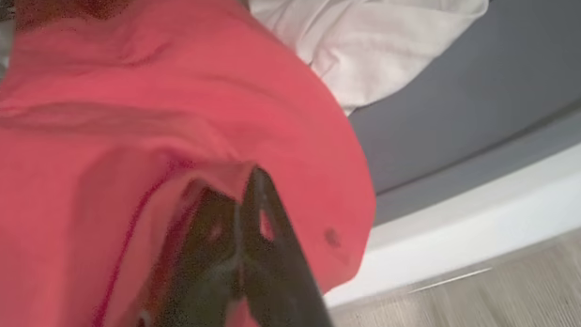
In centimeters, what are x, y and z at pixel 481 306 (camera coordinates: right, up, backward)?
(21.1, -15.9, -54.4)

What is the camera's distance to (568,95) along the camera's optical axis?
14.6 cm

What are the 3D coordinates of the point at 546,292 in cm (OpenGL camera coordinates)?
(29.3, -14.7, -56.2)

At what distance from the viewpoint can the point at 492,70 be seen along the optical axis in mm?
164

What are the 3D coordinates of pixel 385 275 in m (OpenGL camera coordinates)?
(0.052, -0.062, -0.268)

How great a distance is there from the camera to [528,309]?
1.808 feet

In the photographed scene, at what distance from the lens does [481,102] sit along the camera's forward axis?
6.53 inches

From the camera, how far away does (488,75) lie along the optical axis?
6.49 inches

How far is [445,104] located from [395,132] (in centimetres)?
2.2

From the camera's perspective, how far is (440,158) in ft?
0.570

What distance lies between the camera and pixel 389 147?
187 millimetres

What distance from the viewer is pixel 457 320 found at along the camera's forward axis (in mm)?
533

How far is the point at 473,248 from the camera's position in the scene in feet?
0.806

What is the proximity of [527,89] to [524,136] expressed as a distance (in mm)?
15
